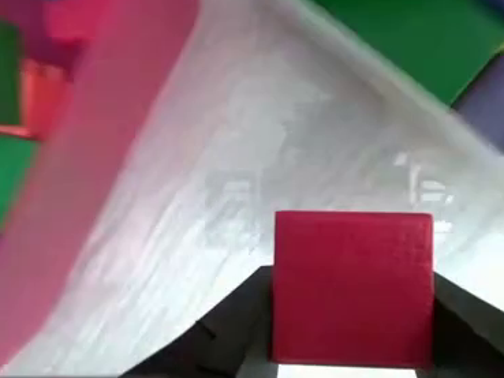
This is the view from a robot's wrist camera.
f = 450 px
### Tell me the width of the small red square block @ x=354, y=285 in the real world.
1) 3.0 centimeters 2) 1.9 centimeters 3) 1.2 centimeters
1

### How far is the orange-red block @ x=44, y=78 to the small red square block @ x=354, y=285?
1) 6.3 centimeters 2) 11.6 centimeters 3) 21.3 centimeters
2

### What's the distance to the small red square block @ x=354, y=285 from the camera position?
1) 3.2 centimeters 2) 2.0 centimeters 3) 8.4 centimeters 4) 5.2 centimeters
3

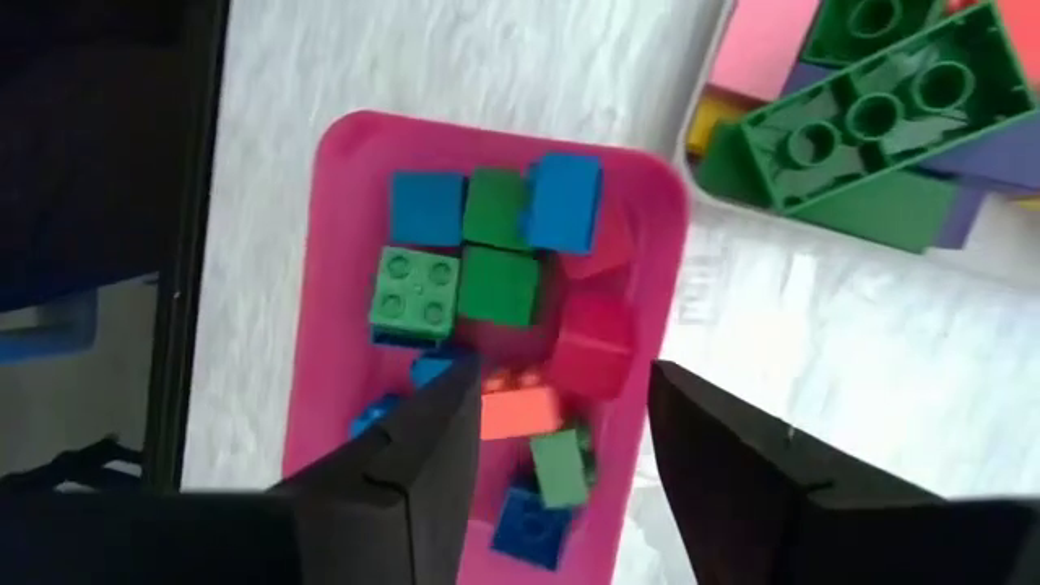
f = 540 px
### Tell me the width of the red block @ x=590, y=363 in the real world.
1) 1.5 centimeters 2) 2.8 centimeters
2

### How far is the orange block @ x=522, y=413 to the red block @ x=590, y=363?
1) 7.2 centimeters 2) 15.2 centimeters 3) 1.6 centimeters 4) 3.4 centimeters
4

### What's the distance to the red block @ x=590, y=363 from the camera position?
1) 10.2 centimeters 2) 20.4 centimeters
2

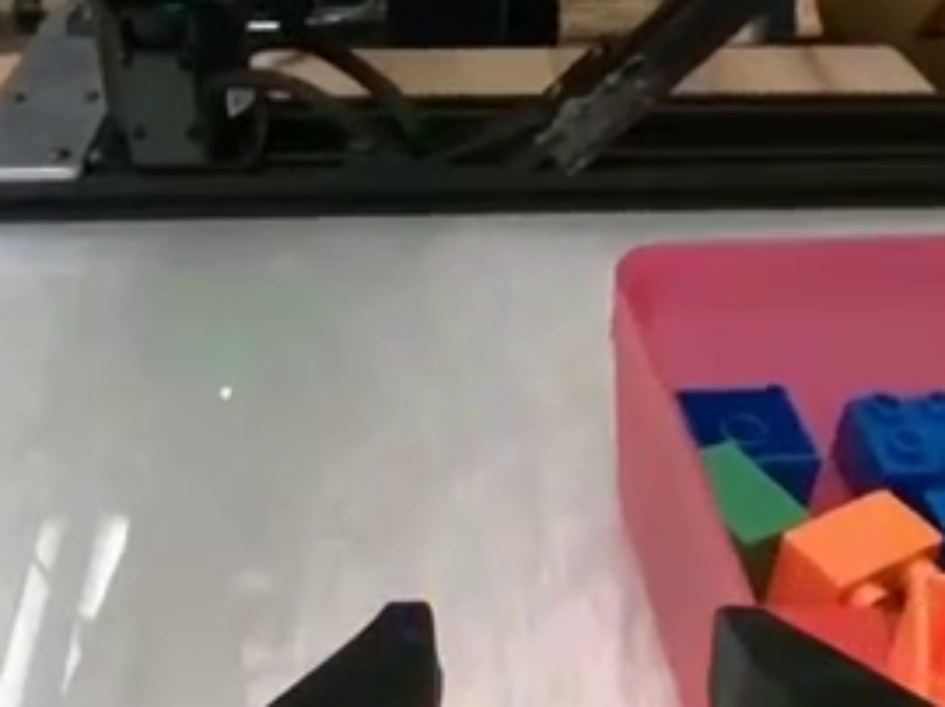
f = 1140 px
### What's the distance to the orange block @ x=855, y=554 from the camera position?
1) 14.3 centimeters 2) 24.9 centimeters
2

